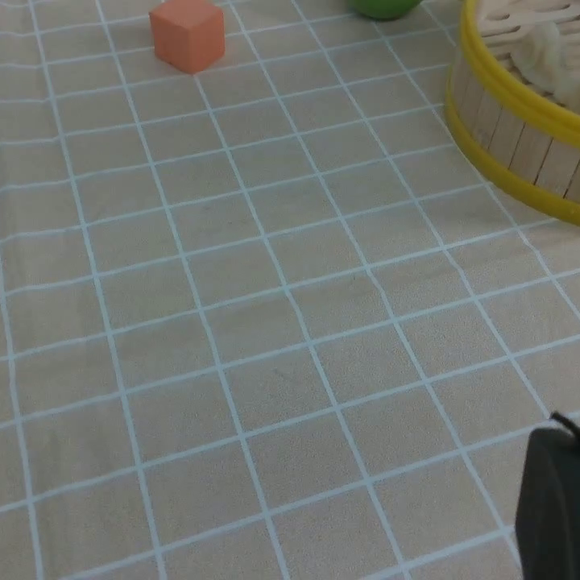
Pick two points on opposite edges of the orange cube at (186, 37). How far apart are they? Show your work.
Actual size ~ 4.8 cm
Endpoints: (153, 37), (224, 37)
Apparent size = 224 - 153 = 71 px
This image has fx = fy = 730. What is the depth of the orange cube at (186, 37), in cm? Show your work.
Depth = focal length * actual size / apparent size = 730 * 4.8 / 71 = 49.4 cm
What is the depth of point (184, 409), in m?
0.343
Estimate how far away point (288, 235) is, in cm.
41.6
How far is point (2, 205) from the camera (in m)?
0.420
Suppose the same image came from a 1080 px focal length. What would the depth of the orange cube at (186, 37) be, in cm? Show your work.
Depth = focal length * actual size / apparent size = 1080 * 4.8 / 71 = 73.0 cm
